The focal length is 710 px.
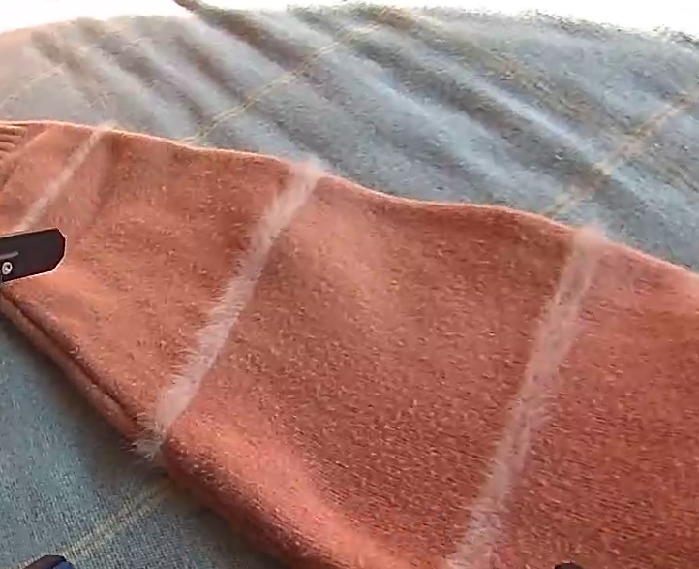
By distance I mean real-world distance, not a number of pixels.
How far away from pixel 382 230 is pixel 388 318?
0.04 m

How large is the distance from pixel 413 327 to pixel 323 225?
64mm

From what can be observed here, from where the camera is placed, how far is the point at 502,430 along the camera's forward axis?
214 millimetres

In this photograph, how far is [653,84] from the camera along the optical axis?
302mm

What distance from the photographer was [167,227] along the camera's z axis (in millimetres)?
314

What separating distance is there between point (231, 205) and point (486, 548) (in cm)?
18.2

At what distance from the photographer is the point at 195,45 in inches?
16.45

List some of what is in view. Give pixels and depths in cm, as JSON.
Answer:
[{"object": "grey-green checked blanket", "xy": [581, 54], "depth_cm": 32.6}]

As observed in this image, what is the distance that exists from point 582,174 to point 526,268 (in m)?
0.06

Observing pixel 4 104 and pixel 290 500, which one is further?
pixel 4 104

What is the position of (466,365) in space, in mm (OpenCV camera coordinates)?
(38, 26, 232)

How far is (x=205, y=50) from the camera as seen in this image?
1.343 ft

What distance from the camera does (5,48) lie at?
514mm

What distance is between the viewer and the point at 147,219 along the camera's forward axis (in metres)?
0.32

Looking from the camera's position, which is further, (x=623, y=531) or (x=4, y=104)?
(x=4, y=104)

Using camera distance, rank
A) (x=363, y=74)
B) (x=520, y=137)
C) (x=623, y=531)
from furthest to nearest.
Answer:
(x=363, y=74), (x=520, y=137), (x=623, y=531)

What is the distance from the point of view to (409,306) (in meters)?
0.25

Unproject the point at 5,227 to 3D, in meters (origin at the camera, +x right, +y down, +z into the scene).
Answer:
(-0.182, -0.036, 0.356)
